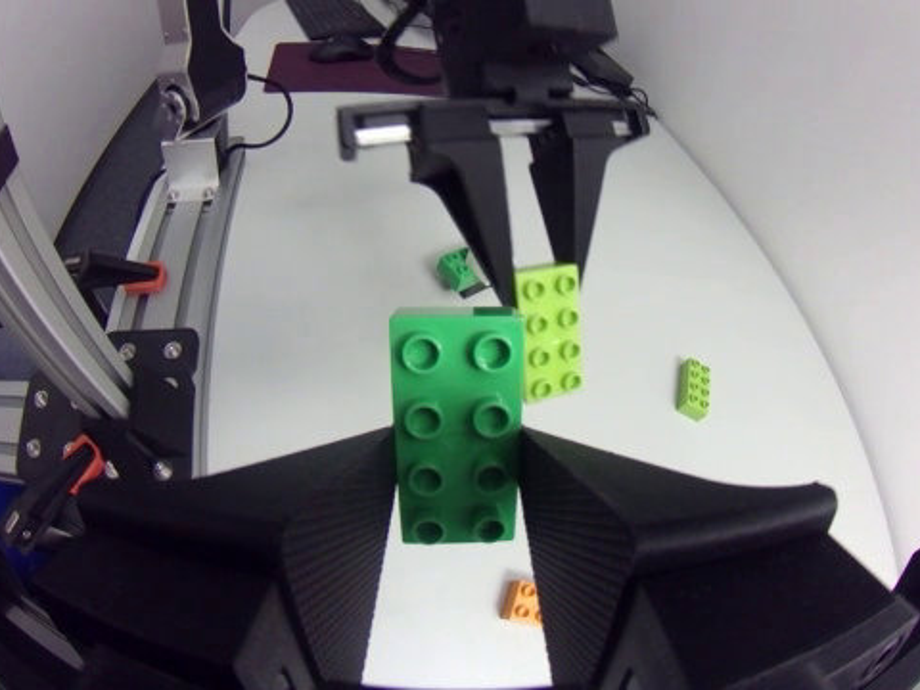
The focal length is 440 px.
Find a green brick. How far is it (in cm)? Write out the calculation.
Position in the image: (460, 426)
Edges: (393, 425), (520, 425)
Apparent size = 520 - 393 = 127 px
True size ≈ 3.0 cm
Distance = focal length * true size / apparent size = 440 * 3.0 / 127 = 10.4 cm
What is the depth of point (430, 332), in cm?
9.9
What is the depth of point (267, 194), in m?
0.437
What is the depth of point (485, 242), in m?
0.181
